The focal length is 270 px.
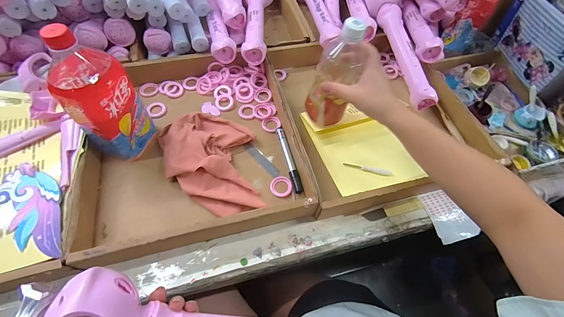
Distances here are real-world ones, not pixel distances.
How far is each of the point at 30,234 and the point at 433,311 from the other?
1238 millimetres

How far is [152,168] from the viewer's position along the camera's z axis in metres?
0.47

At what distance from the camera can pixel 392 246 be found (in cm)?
110.1

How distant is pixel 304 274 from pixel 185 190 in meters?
0.42

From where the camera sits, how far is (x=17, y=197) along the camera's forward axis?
38.8 centimetres

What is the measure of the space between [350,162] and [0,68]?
2.278ft

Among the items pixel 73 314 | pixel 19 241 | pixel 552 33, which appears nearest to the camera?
pixel 73 314

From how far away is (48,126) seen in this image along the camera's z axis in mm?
455

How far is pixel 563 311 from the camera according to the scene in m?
0.16

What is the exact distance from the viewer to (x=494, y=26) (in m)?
0.61

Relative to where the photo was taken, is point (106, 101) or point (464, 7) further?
point (464, 7)

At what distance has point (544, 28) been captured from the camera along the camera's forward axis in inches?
19.88

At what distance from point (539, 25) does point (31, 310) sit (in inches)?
33.35

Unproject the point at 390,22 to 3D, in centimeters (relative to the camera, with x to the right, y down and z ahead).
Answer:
(24.4, -30.5, 60.2)

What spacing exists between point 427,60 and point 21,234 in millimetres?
748

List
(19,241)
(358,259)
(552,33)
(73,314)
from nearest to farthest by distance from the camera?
1. (73,314)
2. (19,241)
3. (552,33)
4. (358,259)

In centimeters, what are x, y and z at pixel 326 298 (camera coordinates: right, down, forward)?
(9.4, 29.3, 56.2)

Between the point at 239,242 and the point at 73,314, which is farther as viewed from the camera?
the point at 239,242

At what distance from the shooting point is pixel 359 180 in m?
0.47

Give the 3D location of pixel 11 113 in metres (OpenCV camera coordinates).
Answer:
(-0.472, -0.078, 0.468)

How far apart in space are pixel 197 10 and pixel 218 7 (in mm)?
51

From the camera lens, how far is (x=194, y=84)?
1.884 ft
